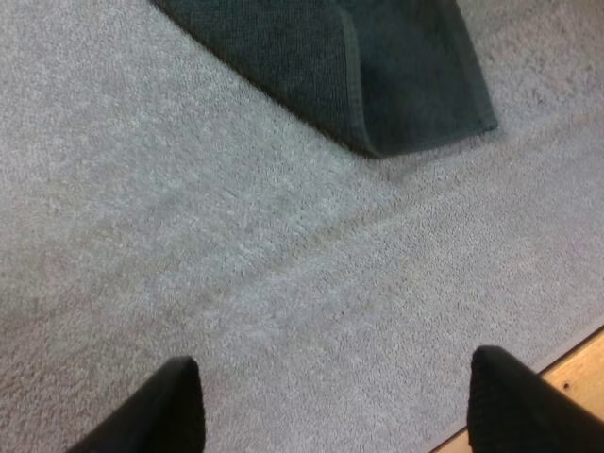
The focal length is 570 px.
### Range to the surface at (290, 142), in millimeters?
It's about 357 mm away.

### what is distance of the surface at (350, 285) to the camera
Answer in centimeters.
Estimated at 35.1 cm.

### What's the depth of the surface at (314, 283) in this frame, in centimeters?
The surface at (314, 283) sits about 34.7 cm away.

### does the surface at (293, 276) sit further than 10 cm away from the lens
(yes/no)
Yes

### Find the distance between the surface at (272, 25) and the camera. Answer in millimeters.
Around 364 mm.

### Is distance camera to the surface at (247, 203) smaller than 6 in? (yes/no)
No

